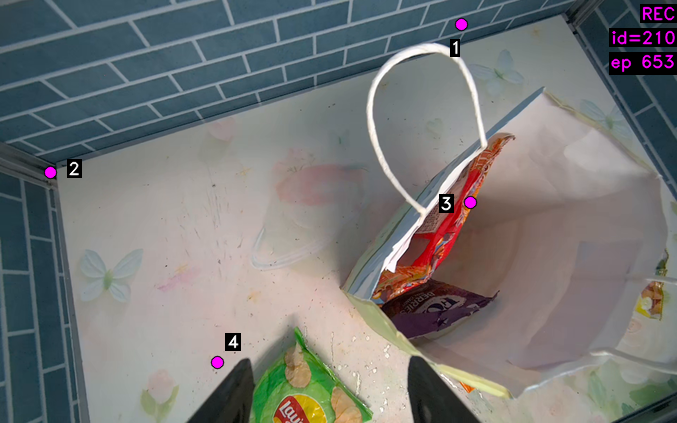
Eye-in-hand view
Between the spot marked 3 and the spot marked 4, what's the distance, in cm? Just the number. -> 42.4
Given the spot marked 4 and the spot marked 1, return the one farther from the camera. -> spot marked 1
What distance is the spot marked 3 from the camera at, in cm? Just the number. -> 22.7
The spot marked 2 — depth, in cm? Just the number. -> 46.0
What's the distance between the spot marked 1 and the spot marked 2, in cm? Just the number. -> 86.2
